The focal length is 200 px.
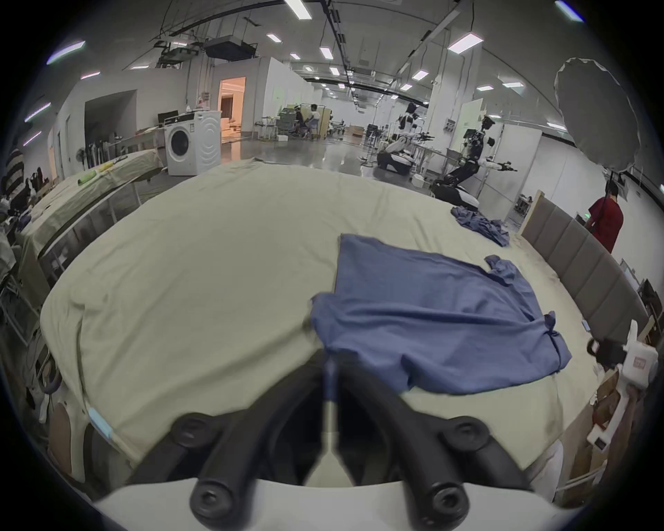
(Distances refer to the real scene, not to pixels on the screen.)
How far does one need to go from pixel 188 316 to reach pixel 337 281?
23.1 cm

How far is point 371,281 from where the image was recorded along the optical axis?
32.6cm

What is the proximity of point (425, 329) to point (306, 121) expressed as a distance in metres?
7.007

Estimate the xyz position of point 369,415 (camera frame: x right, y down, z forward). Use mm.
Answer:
(14, 58, 61)

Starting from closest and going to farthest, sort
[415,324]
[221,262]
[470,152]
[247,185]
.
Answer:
[415,324] < [221,262] < [247,185] < [470,152]

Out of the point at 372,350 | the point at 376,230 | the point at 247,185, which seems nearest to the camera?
the point at 372,350

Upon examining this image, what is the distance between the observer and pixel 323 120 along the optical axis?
18.197 ft

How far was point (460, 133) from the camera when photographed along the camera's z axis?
118.88 inches

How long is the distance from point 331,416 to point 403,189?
1.025 m

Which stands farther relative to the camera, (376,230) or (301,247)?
(376,230)

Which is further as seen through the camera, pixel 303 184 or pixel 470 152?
pixel 470 152

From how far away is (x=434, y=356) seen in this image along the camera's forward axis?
0.730ft

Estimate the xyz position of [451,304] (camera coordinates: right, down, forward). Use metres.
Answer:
(0.219, 0.070, 0.313)

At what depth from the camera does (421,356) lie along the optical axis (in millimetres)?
216

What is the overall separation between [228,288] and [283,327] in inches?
4.19

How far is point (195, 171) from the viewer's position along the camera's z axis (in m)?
1.863

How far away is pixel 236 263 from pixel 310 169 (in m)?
0.731

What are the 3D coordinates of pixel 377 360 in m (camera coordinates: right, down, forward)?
(0.053, 0.110, 0.210)

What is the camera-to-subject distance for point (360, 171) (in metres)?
3.172

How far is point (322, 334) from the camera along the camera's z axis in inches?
9.27

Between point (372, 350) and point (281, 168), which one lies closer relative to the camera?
point (372, 350)

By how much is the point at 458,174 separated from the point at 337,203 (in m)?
2.526

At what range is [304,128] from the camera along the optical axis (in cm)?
538.9
